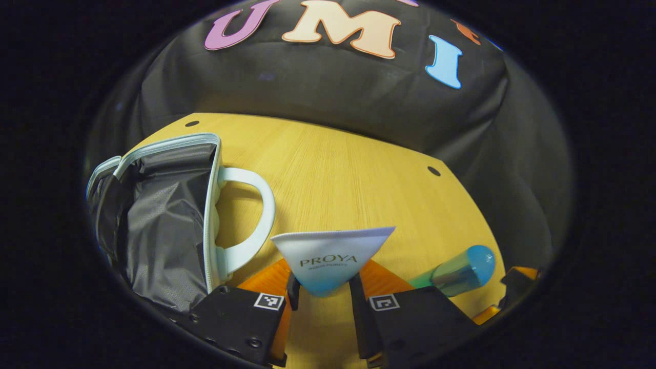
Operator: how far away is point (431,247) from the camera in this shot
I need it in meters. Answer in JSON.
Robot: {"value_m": 0.216}
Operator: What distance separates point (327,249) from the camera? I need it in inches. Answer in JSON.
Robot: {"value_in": 3.2}
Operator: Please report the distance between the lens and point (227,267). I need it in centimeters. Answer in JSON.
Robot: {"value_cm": 10.8}
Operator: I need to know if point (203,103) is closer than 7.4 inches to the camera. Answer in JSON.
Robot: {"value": false}
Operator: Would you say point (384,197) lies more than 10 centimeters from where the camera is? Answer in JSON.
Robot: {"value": true}
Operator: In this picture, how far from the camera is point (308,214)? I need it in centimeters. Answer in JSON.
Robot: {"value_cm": 23.0}
